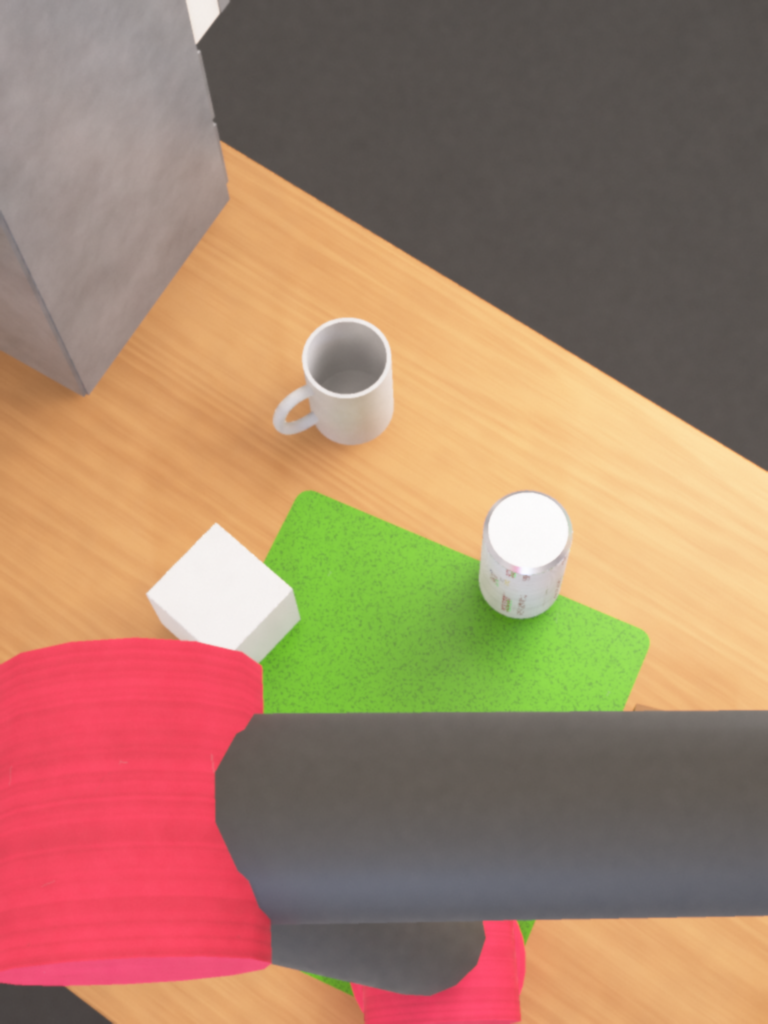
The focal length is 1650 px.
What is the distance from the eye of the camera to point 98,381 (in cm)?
139.8

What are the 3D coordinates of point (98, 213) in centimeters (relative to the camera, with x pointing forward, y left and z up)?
(124.2, 21.5, 22.5)

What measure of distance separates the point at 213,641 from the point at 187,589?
46 mm

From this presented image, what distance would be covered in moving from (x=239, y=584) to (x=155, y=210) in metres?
0.318

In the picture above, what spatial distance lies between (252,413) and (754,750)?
2.795 ft

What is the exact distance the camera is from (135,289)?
137.2 centimetres

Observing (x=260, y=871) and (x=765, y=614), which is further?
(x=765, y=614)

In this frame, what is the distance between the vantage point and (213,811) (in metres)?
0.559

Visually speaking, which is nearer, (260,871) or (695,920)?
(260,871)

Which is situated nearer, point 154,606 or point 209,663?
point 209,663

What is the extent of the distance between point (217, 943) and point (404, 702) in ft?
2.475

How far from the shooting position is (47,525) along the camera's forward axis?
4.447 feet

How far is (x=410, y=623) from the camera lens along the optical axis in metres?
1.318

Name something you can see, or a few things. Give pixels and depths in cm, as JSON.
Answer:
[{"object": "can", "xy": [524, 553], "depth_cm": 120.7}]

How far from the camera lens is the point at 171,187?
4.381 ft

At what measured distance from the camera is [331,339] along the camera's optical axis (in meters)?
1.330

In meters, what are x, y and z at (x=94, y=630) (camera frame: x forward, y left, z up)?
(1.323, 0.232, -0.095)

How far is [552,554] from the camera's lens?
1.206 metres
